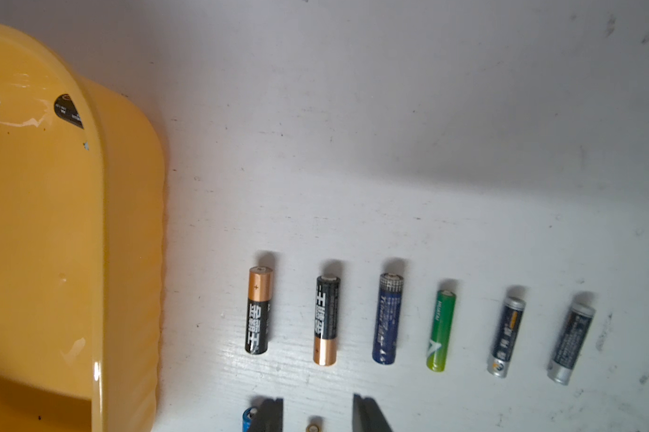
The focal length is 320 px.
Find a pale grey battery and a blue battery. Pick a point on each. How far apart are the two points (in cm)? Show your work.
Pale grey battery: at (574, 331), depth ~ 16.7 cm
Blue battery: at (390, 280), depth ~ 17.2 cm
Gap in the image plane ~ 10.0 cm
Depth gap = 17.2 - 16.7 = 0.5 cm
Straight-line distance = sqrt(gap in the image plane**2 + depth gap**2) = sqrt(10.0**2 + 0.5**2) = 10.0 cm
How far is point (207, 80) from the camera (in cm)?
17.9
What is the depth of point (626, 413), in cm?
17.8
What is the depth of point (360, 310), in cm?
18.8
